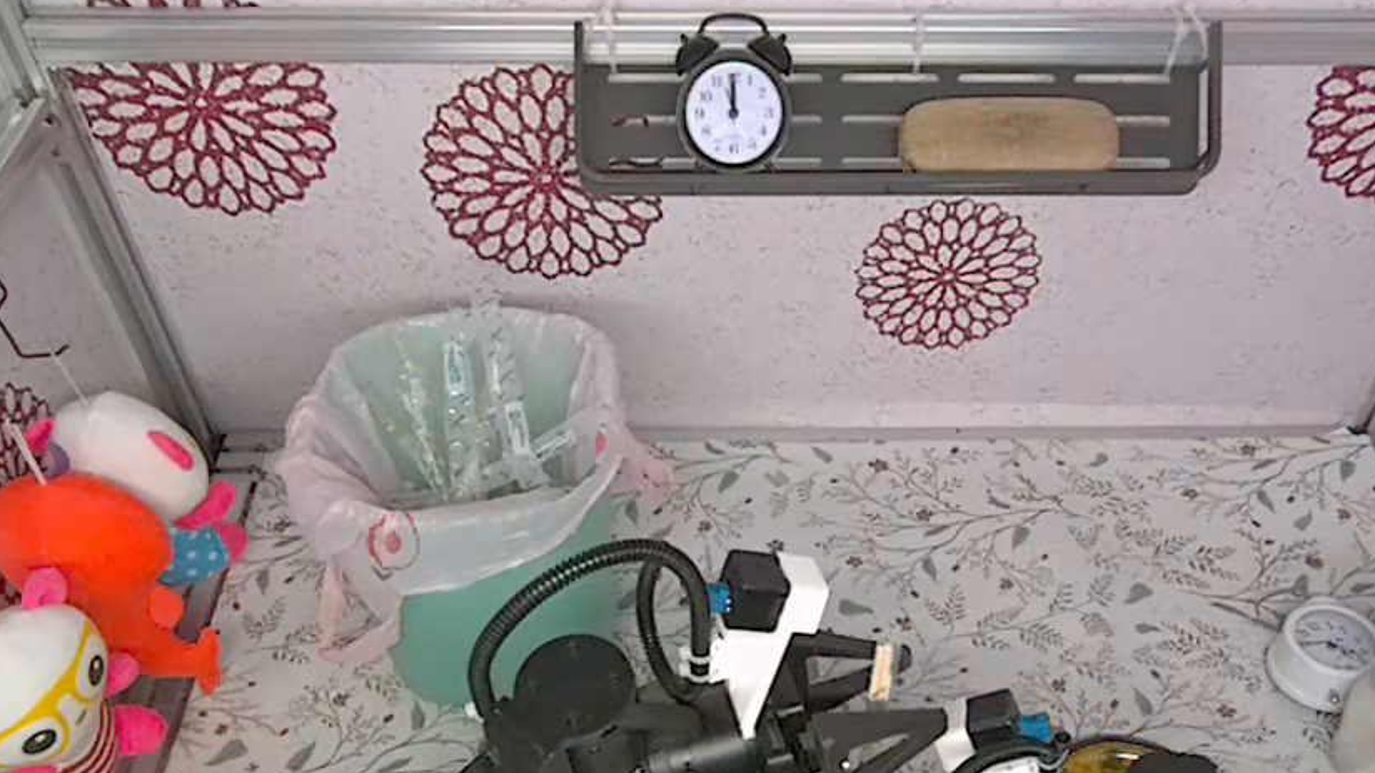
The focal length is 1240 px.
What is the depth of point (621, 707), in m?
0.571
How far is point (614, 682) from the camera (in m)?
0.579
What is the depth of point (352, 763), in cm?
100.9
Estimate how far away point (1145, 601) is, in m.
1.116
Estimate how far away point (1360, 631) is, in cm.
104.0
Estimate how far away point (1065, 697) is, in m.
1.051
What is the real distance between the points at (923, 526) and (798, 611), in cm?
59.0
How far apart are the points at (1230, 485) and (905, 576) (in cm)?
34.4
